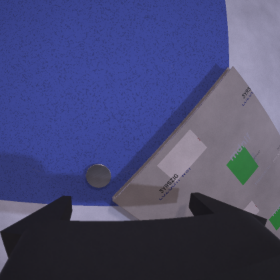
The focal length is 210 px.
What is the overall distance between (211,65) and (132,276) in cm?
17.1

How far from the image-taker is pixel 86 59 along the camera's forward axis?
0.152 metres

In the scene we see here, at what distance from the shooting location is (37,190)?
16.7 centimetres

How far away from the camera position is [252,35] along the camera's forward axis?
170 mm

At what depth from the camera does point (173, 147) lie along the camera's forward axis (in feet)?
0.554

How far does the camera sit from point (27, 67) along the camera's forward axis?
145 millimetres

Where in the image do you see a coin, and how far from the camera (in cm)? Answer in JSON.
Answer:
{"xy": [98, 176], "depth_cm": 17.1}

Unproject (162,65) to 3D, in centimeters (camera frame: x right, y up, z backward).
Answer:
(2.0, 6.1, -16.3)

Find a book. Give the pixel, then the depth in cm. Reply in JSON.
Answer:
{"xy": [220, 162], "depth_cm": 18.0}

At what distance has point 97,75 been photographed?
15.6cm

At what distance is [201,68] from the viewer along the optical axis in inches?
6.64

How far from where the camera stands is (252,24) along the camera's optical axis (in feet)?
0.551

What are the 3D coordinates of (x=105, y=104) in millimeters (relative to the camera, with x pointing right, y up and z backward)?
(-28, 29, -162)
